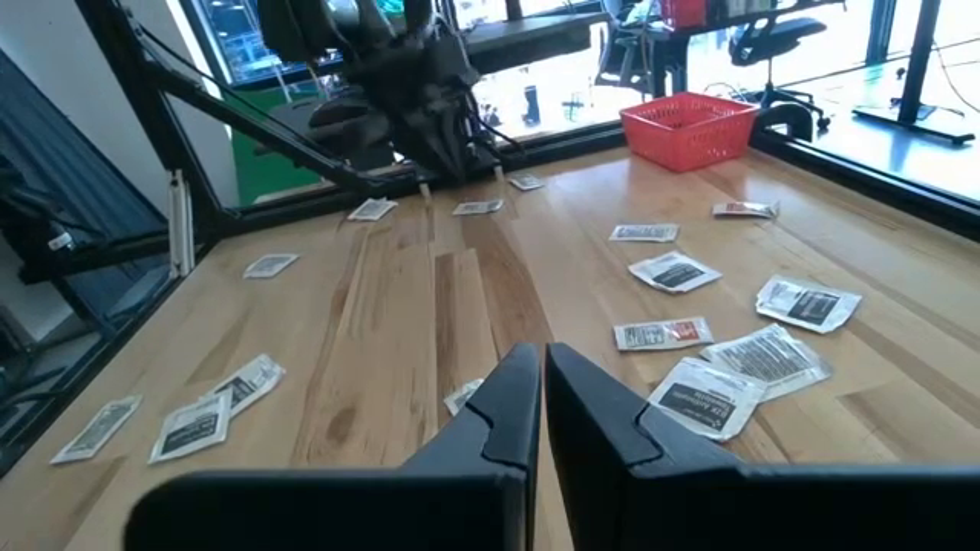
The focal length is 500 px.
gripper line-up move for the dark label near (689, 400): 9.7 cm to the right; 11.0 cm down
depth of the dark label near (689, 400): 28.4 cm
